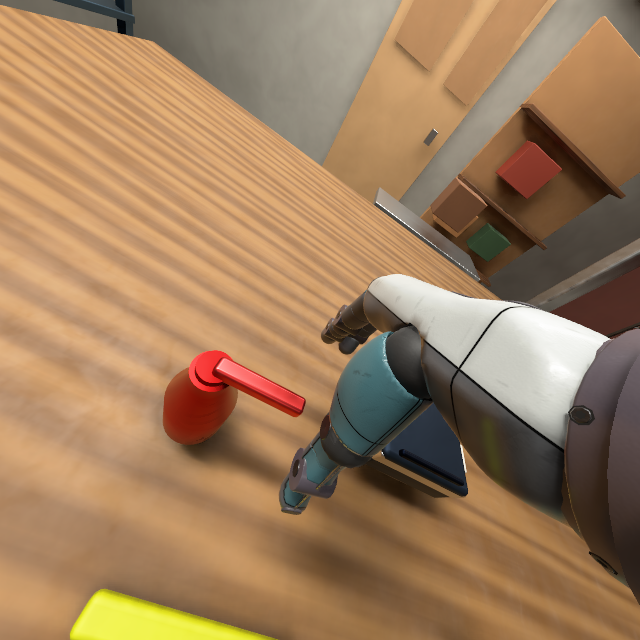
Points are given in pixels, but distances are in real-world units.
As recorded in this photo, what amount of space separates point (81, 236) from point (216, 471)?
374mm

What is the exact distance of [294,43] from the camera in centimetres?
229.9

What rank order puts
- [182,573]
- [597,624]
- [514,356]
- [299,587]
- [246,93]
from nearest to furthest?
1. [514,356]
2. [182,573]
3. [299,587]
4. [597,624]
5. [246,93]

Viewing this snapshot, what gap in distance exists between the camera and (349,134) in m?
2.62

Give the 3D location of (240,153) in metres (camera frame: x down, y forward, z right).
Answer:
(-0.513, 0.720, -0.245)

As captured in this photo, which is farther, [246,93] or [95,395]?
[246,93]

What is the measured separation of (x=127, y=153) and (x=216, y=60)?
3281 millimetres

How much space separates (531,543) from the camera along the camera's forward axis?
418mm

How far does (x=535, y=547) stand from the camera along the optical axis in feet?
1.37

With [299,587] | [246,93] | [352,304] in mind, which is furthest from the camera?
[246,93]

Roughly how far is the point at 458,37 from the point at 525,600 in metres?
3.40

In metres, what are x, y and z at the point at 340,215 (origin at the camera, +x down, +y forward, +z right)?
(-0.369, 0.826, 0.072)

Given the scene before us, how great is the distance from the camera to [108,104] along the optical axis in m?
0.54

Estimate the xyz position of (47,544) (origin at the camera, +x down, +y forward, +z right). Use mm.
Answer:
(177, 184, -214)

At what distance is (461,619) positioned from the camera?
0.970 feet

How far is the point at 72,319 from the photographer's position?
274 millimetres

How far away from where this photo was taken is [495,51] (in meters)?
1.99

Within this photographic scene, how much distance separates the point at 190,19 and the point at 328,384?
394.3 centimetres

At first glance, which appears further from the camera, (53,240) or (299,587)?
(53,240)

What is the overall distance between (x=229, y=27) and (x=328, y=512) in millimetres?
3874

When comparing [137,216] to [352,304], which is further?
[137,216]

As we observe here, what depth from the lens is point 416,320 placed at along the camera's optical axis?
0.10 m

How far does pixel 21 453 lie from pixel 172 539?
151mm
